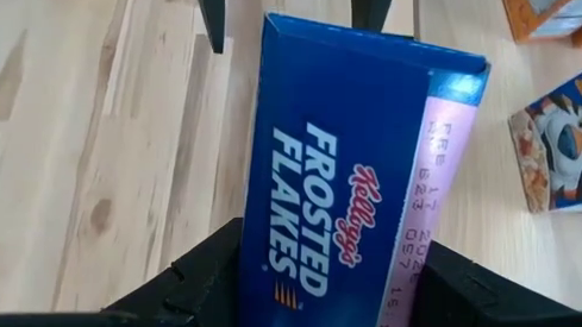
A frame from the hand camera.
<question>Estimate how far from the lens the spot at pixel (x=527, y=168) is.</question>
<answer>Estimated at 0.268 m.</answer>
<question>Compare the spot at pixel (x=405, y=182) with the spot at pixel (x=436, y=29): which one is closer to the camera?</question>
<answer>The spot at pixel (x=405, y=182) is closer to the camera.</answer>
<question>If you stretched a string from the spot at pixel (x=527, y=168) straight to the spot at pixel (x=483, y=241), how long would it be?</question>
<answer>Looks like 0.060 m.</answer>
